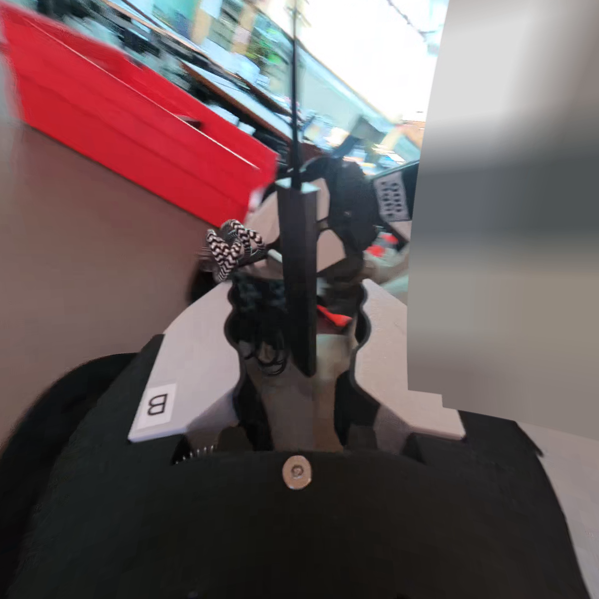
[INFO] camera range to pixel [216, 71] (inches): 158.4
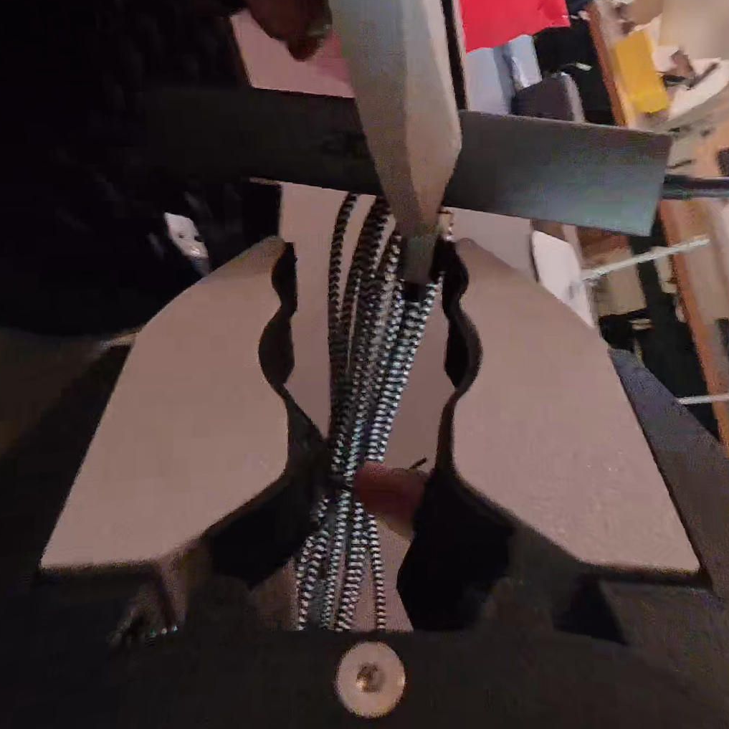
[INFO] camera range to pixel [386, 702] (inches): 2.2
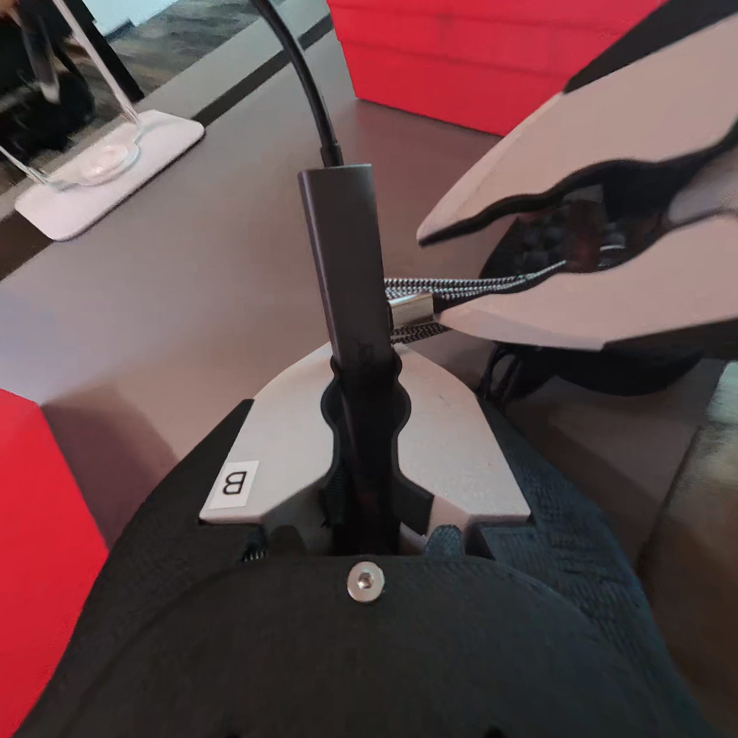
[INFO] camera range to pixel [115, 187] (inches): 14.5
